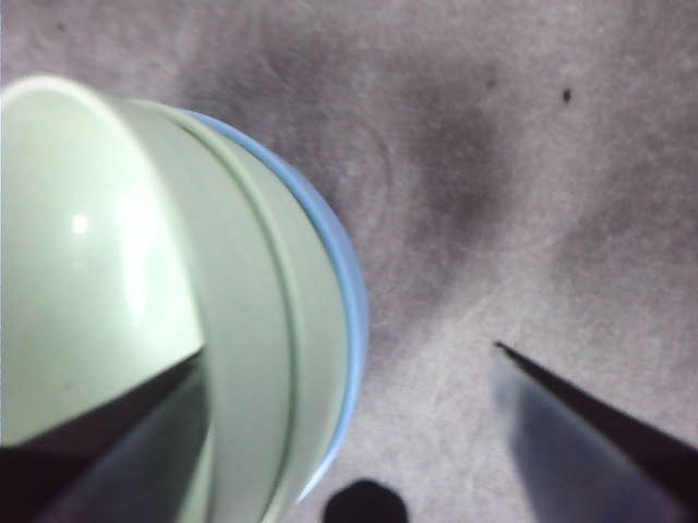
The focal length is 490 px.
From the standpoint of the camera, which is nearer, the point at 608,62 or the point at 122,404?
the point at 122,404

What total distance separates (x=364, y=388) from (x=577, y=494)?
0.110m

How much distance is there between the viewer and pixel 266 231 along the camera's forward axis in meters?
0.119

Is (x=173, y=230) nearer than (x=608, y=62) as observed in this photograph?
Yes

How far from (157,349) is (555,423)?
148 millimetres

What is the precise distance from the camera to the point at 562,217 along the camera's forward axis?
16.2cm

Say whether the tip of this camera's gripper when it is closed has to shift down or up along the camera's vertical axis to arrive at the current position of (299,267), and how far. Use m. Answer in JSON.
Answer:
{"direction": "up", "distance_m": 0.024}

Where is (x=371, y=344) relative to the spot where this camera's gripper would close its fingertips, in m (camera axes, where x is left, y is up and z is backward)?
(-0.005, -0.007, -0.058)

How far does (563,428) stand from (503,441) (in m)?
0.090

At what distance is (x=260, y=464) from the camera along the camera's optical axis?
0.110m

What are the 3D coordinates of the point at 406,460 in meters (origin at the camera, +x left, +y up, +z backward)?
(-0.019, -0.079, -0.193)

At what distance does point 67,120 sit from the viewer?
0.147 m

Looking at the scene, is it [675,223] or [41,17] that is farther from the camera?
[41,17]

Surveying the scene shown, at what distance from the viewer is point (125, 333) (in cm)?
18.9

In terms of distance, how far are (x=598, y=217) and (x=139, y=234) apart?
0.162m

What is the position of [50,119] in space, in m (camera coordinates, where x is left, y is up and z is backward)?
(0.091, 0.042, -0.147)

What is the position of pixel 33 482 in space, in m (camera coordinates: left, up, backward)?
(0.042, -0.029, -0.063)

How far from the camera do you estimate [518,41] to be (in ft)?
0.525

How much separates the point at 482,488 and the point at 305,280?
0.116 m

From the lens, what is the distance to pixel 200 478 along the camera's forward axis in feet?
0.364

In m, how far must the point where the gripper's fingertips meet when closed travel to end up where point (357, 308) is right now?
0.019

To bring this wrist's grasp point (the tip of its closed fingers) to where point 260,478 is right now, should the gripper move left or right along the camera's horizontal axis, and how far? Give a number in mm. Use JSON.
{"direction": "left", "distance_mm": 22}

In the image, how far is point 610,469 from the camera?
0.082m

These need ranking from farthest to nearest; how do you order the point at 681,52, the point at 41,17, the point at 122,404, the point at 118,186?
the point at 41,17 → the point at 118,186 → the point at 681,52 → the point at 122,404

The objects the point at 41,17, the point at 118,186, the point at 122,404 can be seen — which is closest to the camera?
the point at 122,404

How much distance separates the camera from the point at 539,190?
164mm

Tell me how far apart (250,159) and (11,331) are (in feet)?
0.366
